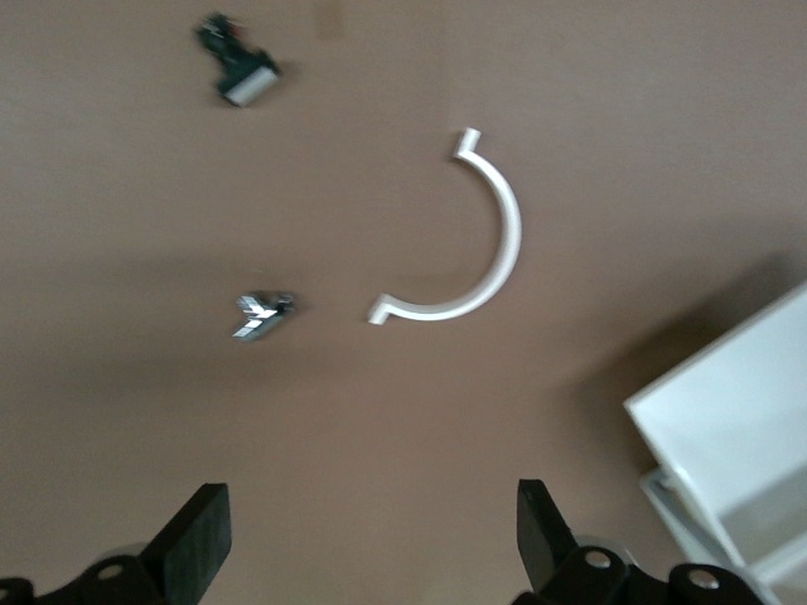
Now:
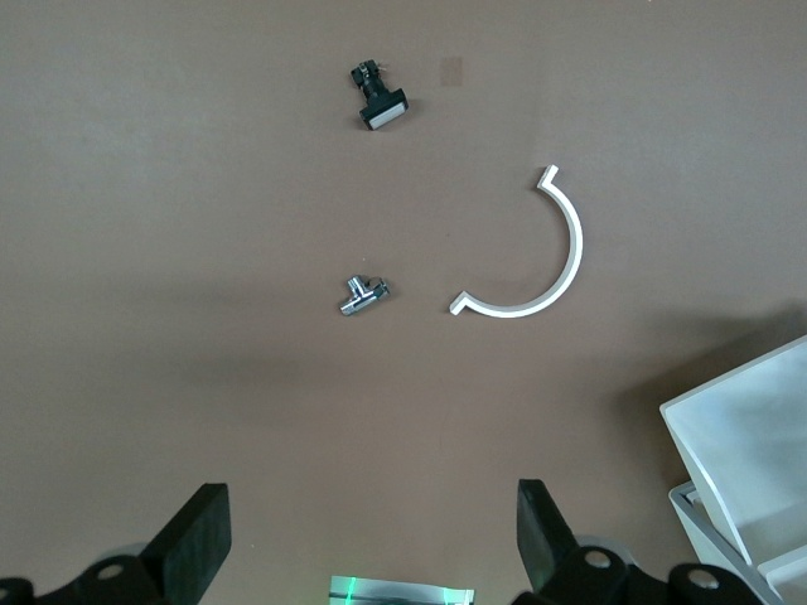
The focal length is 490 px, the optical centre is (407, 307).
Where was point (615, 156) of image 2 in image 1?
[546, 109]
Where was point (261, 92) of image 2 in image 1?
[80, 70]
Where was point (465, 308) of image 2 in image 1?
[389, 315]
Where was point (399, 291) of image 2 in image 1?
[305, 304]
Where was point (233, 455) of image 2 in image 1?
[142, 517]
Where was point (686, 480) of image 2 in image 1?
[657, 467]
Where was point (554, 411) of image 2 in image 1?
[507, 414]
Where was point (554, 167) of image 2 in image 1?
[472, 130]
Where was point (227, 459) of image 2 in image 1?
[135, 522]
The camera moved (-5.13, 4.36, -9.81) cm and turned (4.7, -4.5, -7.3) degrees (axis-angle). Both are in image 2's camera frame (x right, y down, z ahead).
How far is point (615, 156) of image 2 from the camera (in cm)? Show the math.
Match in image 1: (546, 109)
Lens distortion: small
With the camera's turn undone = (546, 109) rotated by (-4.7, 4.5, 7.3) degrees = (606, 171)
Disparity in y = 171 - 156 = 15 px
Pixels from centre = 171 - 307 = -136 px
Depth = (focal length · move down - pixels from centre · move ahead) / disparity = (490 · 4.36 - (-136) · (-9.81)) / 15 = (2136.4 - 1334.16) / 15 = 802.24 / 15 = 53.5 cm
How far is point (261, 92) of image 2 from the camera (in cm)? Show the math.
Match in image 1: (80, 70)
Lens distortion: small
With the camera's turn undone = (80, 70) rotated by (-4.7, 4.5, 7.3) degrees = (171, 93)
Disparity in x = 171 - 261 = -90 px
Pixels from centre = 171 - 407 = -236 px
Depth = (focal length · move right - pixels from centre · move ahead) / disparity = (490 · (-5.13) - (-236) · (-9.81)) / (-90) = (-2513.7 - 2315.16) / (-90) = -4828.86 / (-90) = 53.7 cm
